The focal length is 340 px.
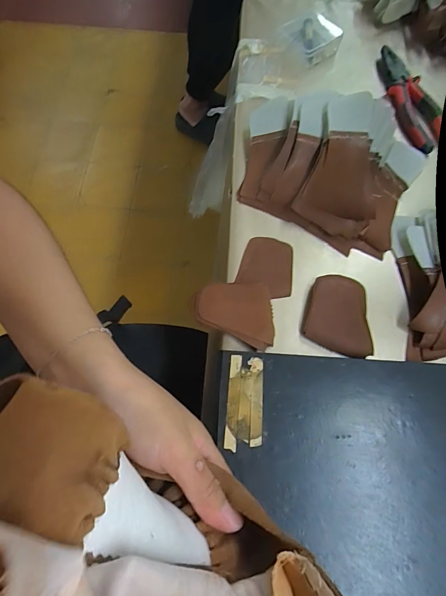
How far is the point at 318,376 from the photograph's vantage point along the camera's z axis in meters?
0.32

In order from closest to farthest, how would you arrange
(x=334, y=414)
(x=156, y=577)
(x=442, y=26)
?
(x=156, y=577)
(x=334, y=414)
(x=442, y=26)

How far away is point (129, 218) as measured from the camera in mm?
1258

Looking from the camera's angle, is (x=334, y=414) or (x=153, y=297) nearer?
(x=334, y=414)

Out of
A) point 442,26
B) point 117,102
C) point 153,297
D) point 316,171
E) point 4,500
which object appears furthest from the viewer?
point 117,102

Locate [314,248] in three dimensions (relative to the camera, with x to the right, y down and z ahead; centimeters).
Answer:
(10.5, -5.6, 39.2)

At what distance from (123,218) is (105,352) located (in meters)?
1.13

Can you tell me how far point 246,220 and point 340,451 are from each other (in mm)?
259

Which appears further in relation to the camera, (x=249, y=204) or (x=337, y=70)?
(x=337, y=70)

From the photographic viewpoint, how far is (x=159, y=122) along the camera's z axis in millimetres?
1354

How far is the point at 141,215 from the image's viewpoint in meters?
1.26

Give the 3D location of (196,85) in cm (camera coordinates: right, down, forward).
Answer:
(-9.2, -74.9, 120.4)

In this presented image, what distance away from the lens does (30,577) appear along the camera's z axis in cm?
9.0

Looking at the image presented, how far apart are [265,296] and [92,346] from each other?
0.637ft

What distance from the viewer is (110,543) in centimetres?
14.1

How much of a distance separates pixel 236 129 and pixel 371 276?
0.27 m

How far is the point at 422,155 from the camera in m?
0.43

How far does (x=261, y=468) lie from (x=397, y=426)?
128 millimetres

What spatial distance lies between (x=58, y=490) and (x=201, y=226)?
3.781 feet

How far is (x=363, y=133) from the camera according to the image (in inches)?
14.92

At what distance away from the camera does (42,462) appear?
0.365 ft

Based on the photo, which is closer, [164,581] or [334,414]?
[164,581]

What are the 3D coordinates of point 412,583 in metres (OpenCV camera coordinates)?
(0.147, 0.220, 0.264)
